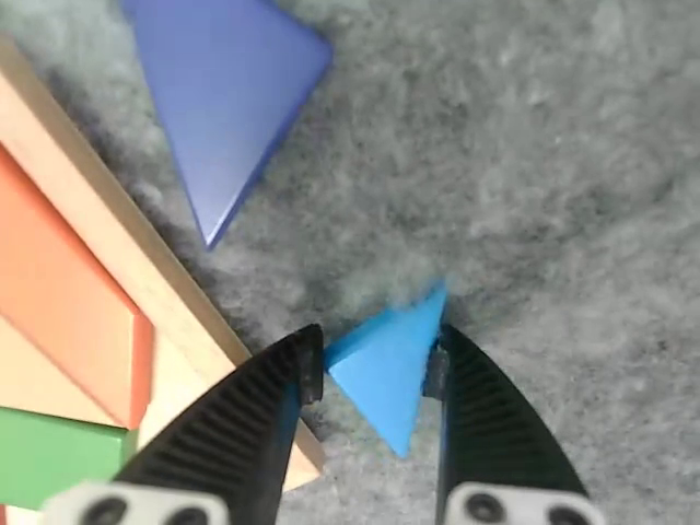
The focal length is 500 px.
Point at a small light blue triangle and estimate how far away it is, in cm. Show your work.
Position in the image: (388, 361)
Opposite edges: (331, 345), (427, 370)
Size in pixels = √((427 - 331)² + (370 - 345)²) = 99 px
True size ≈ 2.4 cm
Distance from the camera = focal length · true size / size in pixels = 500 · 2.4 / 99 = 12.1 cm
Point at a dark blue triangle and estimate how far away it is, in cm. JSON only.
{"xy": [224, 93], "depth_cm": 9.0}
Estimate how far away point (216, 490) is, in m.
0.08
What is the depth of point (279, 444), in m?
0.09
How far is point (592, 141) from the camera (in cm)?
9.8
